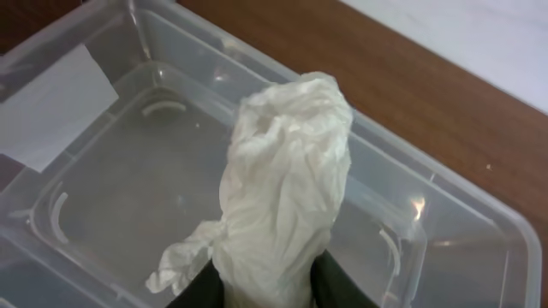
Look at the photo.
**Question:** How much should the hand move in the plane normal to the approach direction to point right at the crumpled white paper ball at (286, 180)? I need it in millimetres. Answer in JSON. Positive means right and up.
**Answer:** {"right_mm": 5, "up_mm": 29}

